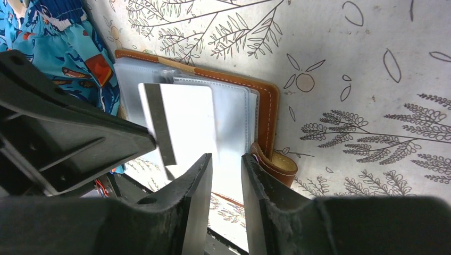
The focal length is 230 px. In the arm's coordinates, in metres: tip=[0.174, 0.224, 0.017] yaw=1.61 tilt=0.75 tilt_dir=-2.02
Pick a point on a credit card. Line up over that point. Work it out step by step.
Credit card: pixel (185, 127)
Spot straight below the gripper: (232, 153)
Offset right in the image ≈ -0.037 m
Offset up in the image ≈ 0.009 m
Image right, in the arm's axes = (cos(yaw), sin(yaw)) = (cos(1.61), sin(1.61)) = (-0.039, 0.999)
Image up, in the arm's axes = (-sin(yaw), cos(yaw)) = (-0.999, -0.039)
Move = offset right × image right + offset up × image up = -0.037 × (-0.039, 0.999) + 0.009 × (-0.999, -0.039) = (-0.008, -0.037) m
Goal = tip + move = (0.174, 0.224) + (-0.008, -0.037) = (0.166, 0.187) m
Length of the move = √((-0.008)² + (-0.037)²) = 0.038 m
Lined up already (within 0.02 m)? 0.038 ≥ 0.02, so no
